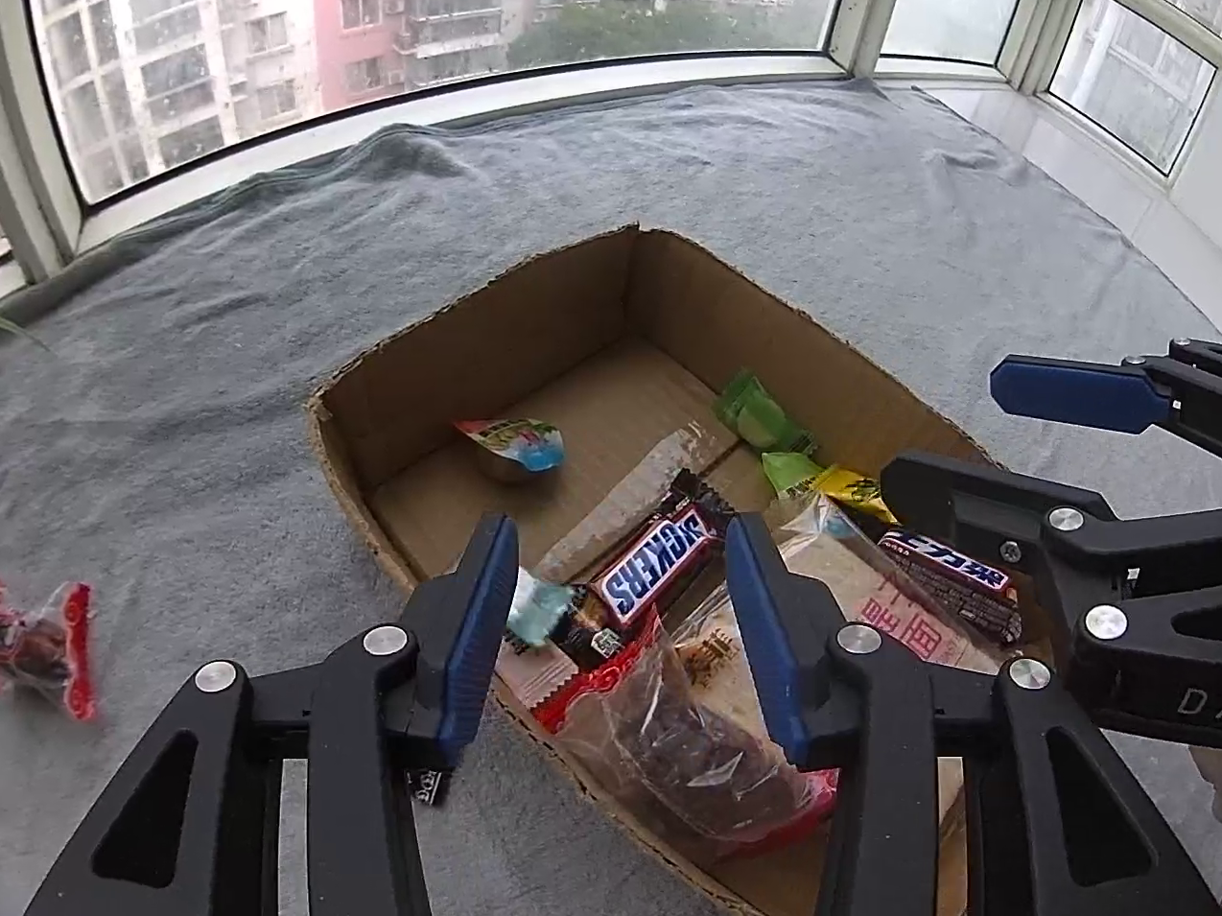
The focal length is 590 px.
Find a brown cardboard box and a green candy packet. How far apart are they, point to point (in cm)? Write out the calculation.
Brown cardboard box: at (614, 338), depth ~ 28.4 cm
Green candy packet: at (741, 407), depth ~ 25.4 cm
Offset in the image plane ~ 6.4 cm
Depth offset = 28.4 - 25.4 = 3.0 cm
Distance = sqrt(offset in the image plane**2 + depth offset**2) = sqrt(6.4**2 + 3.0**2) = 7.1 cm
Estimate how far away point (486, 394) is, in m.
0.239
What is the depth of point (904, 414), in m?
0.209
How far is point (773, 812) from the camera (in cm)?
11.9
